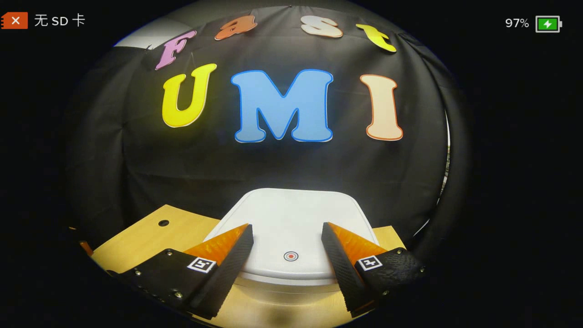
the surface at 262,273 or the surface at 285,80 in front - the surface at 262,273
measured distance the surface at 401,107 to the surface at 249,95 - 57 cm
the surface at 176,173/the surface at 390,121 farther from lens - the surface at 176,173
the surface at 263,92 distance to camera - 41 cm
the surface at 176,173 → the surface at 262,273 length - 63 cm
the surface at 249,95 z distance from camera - 41 cm
